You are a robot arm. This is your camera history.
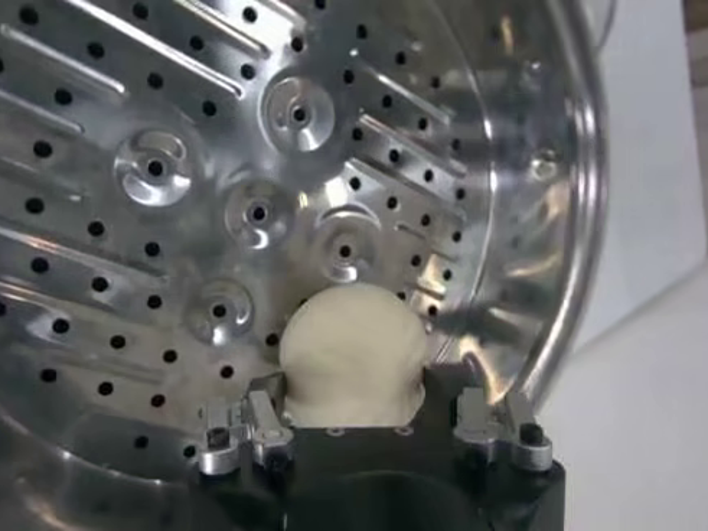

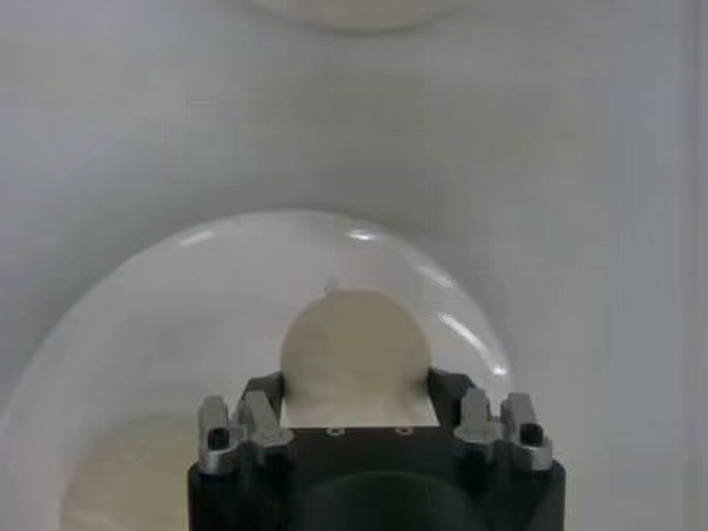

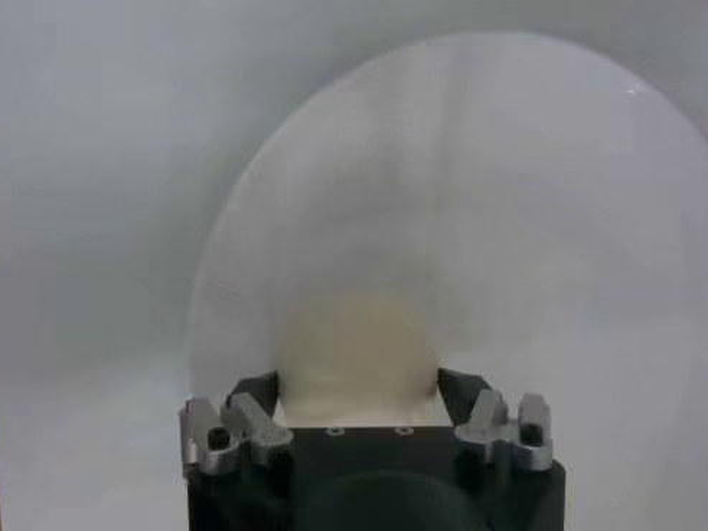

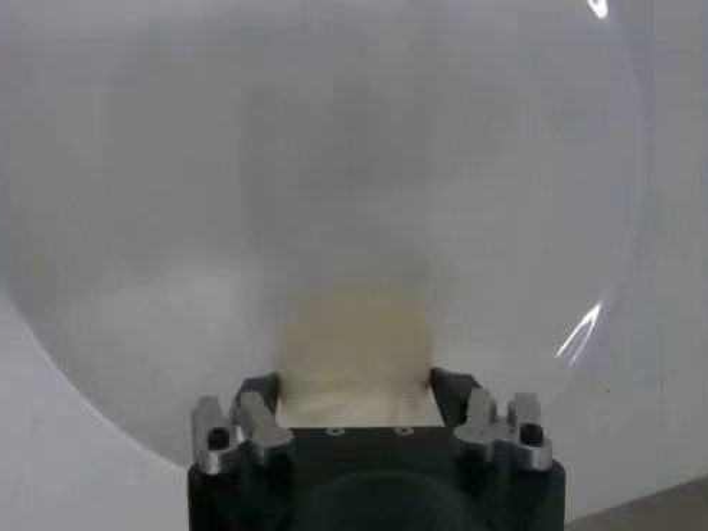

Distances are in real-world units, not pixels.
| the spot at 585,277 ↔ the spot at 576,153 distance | 7.0 cm |
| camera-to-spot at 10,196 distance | 19.4 cm |
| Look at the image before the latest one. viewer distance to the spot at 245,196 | 21.9 cm |
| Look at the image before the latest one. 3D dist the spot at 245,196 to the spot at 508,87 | 13.4 cm |
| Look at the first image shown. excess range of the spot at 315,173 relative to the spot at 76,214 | 3.6 cm |
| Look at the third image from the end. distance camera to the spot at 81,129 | 27.1 cm |
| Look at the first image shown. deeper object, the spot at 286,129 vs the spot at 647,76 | the spot at 647,76 |
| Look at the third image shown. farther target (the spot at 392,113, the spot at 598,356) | the spot at 598,356 |
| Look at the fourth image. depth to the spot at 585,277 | 27.6 cm |
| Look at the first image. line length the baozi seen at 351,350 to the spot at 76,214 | 13.5 cm |
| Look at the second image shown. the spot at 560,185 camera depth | 37.6 cm |
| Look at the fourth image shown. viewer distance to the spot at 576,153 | 25.5 cm |
